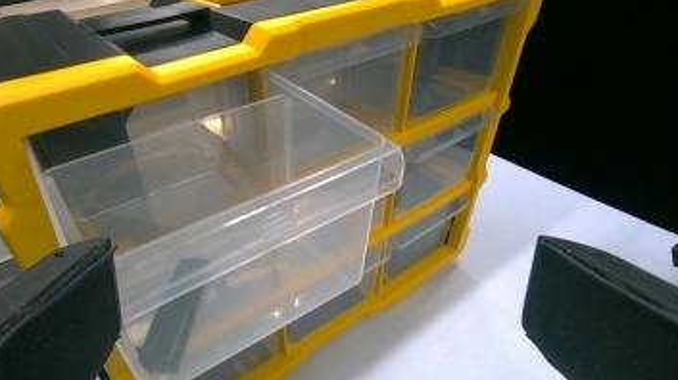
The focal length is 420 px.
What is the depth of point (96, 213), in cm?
17.6
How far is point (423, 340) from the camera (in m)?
0.424
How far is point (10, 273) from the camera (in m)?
1.352
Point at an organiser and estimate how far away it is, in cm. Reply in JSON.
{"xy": [260, 164], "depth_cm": 21.2}
